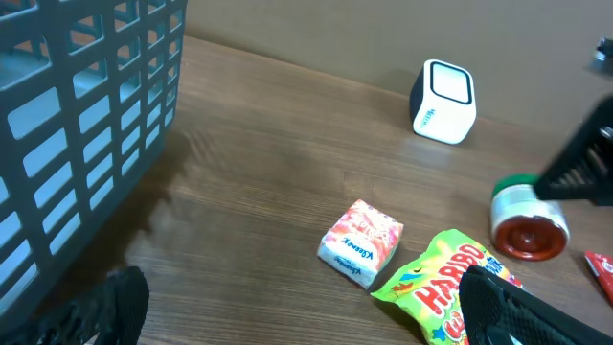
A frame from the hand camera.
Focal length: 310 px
Q1. Which is nearer the gripper, the green lid or the small Kleenex pack?
A1. small Kleenex pack

Q2. lateral offset of the Haribo bag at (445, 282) from the end effector's fingertips. (Unit: millimetres) Number only. Positive means right.
A2. +116

Q3. Advance the TCP 200 millimeters along its approach direction: would it remain short of the Haribo bag?
A3. No.

